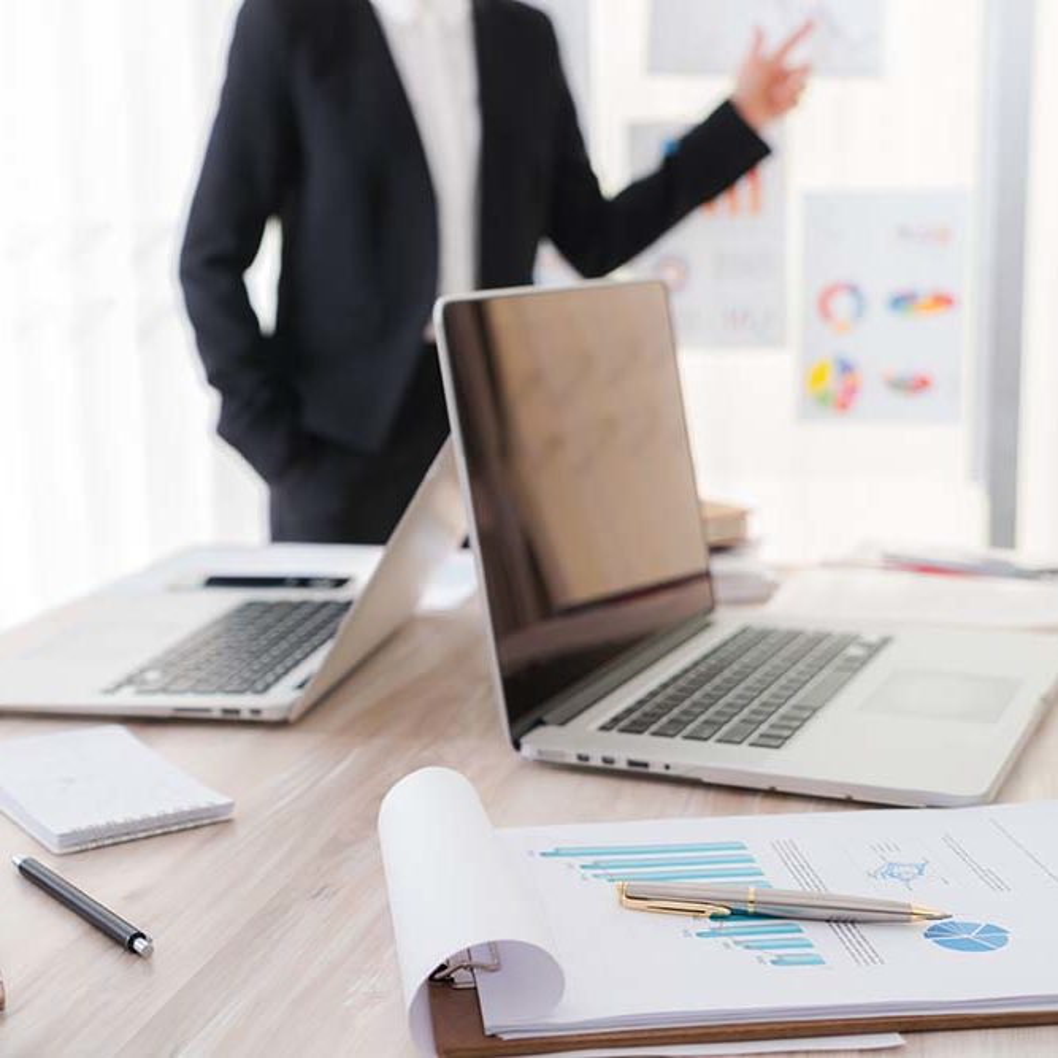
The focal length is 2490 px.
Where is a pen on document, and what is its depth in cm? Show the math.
Pixel: (766, 904)
Edges: (617, 895), (947, 914)
Size in pixels = √((947 - 617)² + (914 - 895)²) = 331 px
True size ≈ 14.1 cm
Distance = focal length · true size / size in pixels = 2490 · 14.1 / 331 = 106.1 cm
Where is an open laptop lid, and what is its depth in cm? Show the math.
Pixel: (575, 486)
Edges: (555, 292), (594, 698)
Size in pixels = √((594 - 555)² + (698 - 292)²) = 408 px
True size ≈ 22.6 cm
Distance = focal length · true size / size in pixels = 2490 · 22.6 / 408 = 137.9 cm
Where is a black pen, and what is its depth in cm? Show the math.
Pixel: (84, 906)
Edges: (13, 857), (153, 950)
Size in pixels = √((153 - 13)² + (950 - 857)²) = 168 px
True size ≈ 7.5 cm
Distance = focal length · true size / size in pixels = 2490 · 7.5 / 168 = 111.2 cm
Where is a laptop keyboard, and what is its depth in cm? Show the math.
Pixel: (749, 689)
Edges: (603, 730), (889, 641)
Size in pixels = √((889 - 603)² + (730 - 641)²) = 300 px
True size ≈ 16.3 cm
Distance = focal length · true size / size in pixels = 2490 · 16.3 / 300 = 135.3 cm
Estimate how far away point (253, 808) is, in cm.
123.7
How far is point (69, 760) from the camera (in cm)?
128.1
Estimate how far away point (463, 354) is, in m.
1.286
